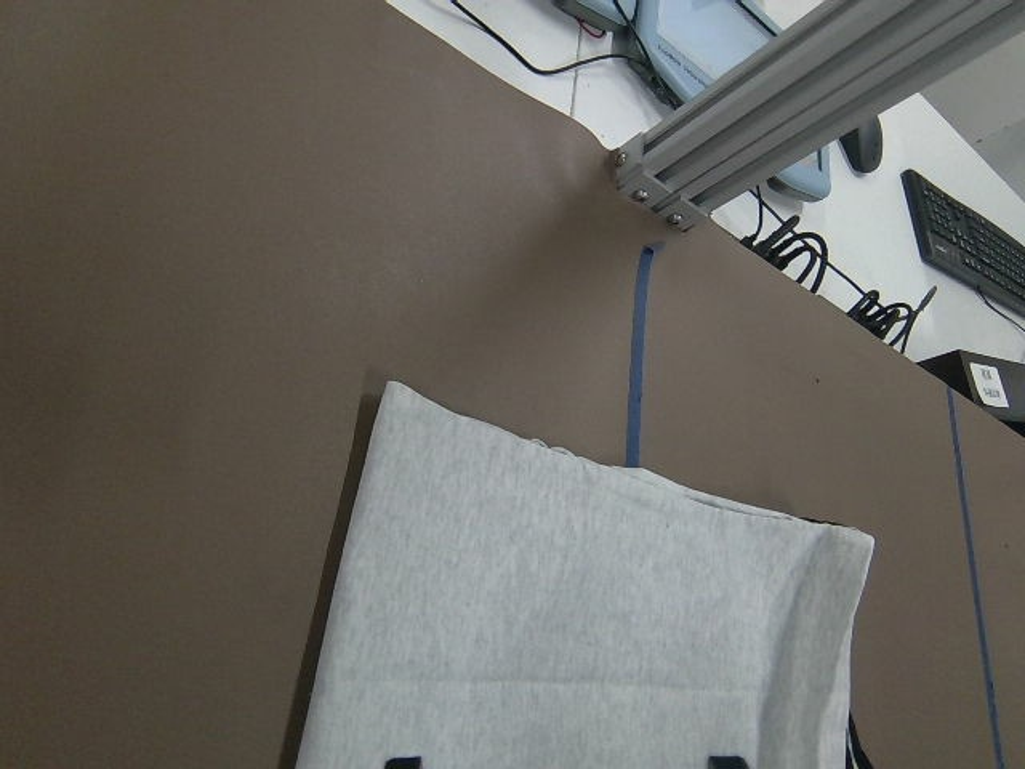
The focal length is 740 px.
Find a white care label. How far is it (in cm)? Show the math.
Position in the image: (987, 377)
Edge pixels: (982, 365), (996, 406)
Apparent size = sqrt((996 - 982)^2 + (406 - 365)^2) = 43 px
Physical size: about 4.8 cm
Distance = focal length * physical size / apparent size = 740 * 4.8 / 43 = 82.6 cm
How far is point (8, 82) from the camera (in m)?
0.274
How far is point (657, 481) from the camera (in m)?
0.422
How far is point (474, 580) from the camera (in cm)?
33.1
